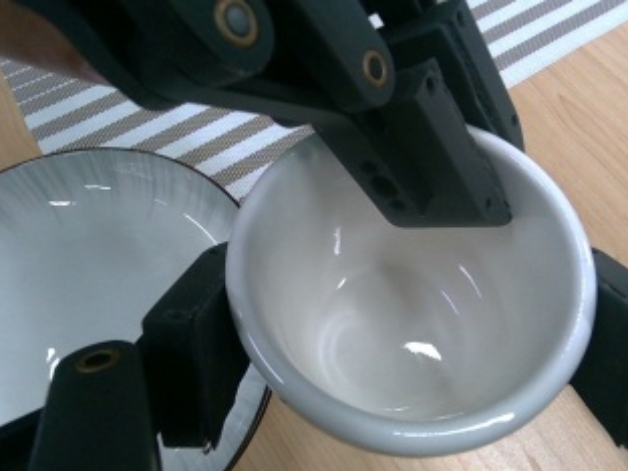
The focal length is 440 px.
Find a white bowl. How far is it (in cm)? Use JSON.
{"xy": [413, 327], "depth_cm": 9.5}
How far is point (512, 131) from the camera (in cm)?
9.4
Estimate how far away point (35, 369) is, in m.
0.20
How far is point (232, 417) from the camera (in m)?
0.18
